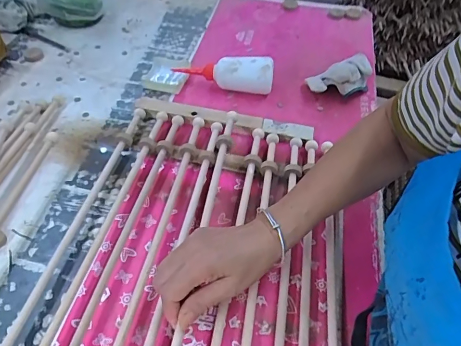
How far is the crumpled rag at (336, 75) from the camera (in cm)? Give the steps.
Endpoints: (310, 90), (370, 64)
True span ~ 12.0 cm
Span in pixels = sqrt((370 - 310)**2 + (90 - 64)**2) = 65 px
Focal length ~ 380 px
Depth = focal length * true span / span in pixels = 380 * 12.0 / 65 = 70.2 cm
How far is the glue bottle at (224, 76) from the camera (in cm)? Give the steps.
Endpoints: (171, 69), (272, 80)
True span ~ 18.1 cm
Span in pixels = sqrt((272 - 171)**2 + (80 - 69)**2) = 102 px
Depth = focal length * true span / span in pixels = 380 * 18.1 / 102 = 67.4 cm
